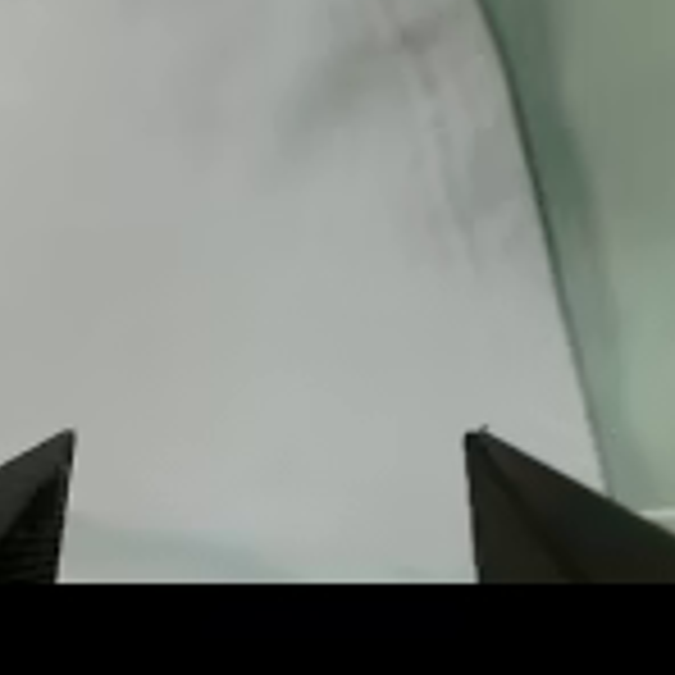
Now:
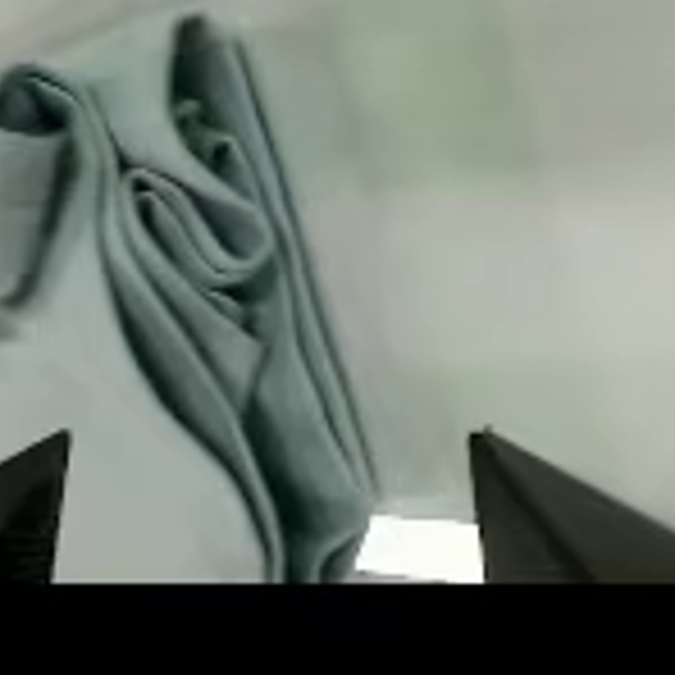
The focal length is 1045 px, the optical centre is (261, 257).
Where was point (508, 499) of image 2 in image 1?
on the gripper
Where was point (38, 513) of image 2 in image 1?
on the gripper
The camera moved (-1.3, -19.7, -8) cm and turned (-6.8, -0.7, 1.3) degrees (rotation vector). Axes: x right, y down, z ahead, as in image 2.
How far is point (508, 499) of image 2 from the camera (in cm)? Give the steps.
In image 1: it moves with the camera, so can't triangulate
Depth ≈ 17.3 cm
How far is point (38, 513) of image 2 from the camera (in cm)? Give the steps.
In image 1: it moves with the camera, so can't triangulate
Depth ≈ 17.4 cm
